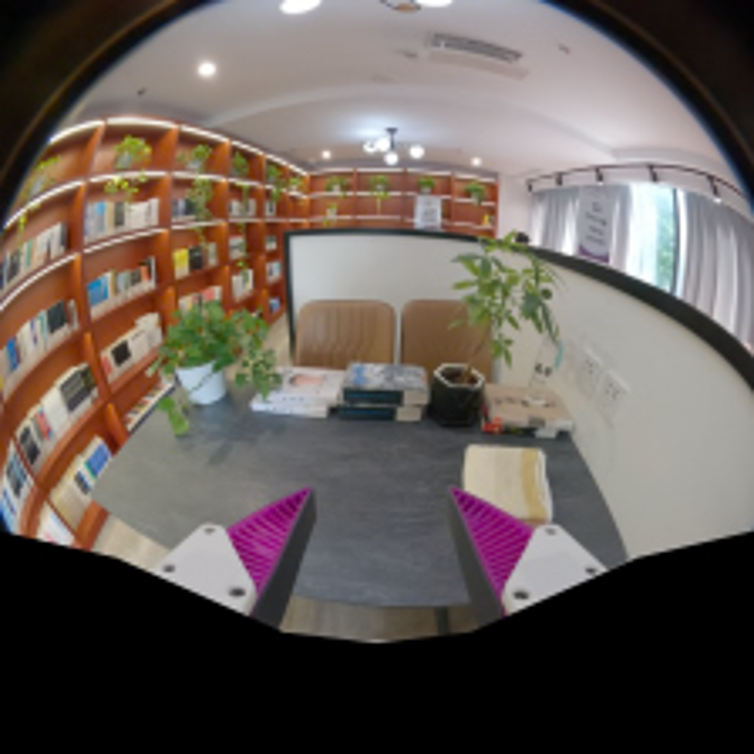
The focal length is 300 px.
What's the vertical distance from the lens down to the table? It's 45.1 centimetres up.
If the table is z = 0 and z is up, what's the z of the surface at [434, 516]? It's 0.0 centimetres up.
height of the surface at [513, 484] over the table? Its height is 3.4 centimetres.
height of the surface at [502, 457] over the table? Its height is 4.3 centimetres.
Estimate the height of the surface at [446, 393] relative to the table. It's 9.0 centimetres up.
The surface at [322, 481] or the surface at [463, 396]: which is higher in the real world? It's the surface at [463, 396].
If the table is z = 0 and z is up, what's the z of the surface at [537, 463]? Its height is 4.4 centimetres.
